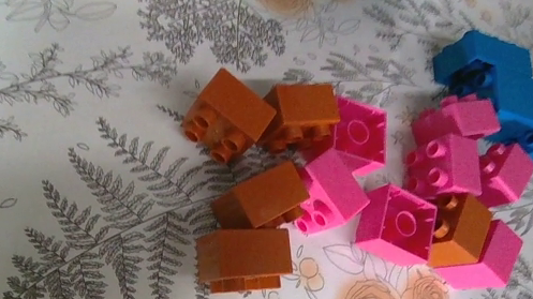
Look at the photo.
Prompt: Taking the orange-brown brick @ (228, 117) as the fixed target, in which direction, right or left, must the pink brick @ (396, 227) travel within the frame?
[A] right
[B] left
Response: B

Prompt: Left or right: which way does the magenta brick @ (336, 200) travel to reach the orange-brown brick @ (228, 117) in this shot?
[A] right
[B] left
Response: B

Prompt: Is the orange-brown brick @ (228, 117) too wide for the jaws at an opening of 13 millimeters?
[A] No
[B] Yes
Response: B

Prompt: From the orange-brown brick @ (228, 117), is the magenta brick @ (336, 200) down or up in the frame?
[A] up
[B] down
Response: B

